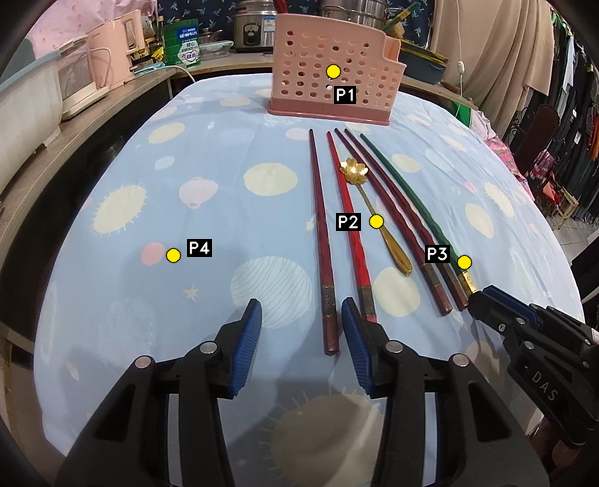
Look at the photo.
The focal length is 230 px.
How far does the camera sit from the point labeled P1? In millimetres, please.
233 millimeters

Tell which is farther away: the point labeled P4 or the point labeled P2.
the point labeled P2

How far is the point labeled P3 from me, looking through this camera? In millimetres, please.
157 millimeters

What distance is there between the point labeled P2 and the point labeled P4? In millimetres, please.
152 millimeters

